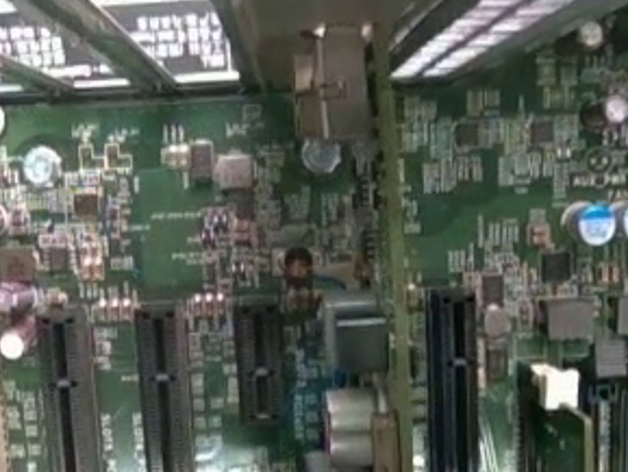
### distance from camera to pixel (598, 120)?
Close to 18.4 centimetres.

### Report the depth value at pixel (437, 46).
Estimated at 12.7 centimetres.

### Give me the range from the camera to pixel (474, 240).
Approximately 18.4 centimetres.

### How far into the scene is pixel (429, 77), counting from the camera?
Somewhere near 17.3 centimetres.

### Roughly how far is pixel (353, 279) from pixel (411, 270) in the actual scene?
The distance is about 1.3 centimetres.

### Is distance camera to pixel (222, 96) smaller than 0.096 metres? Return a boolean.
false

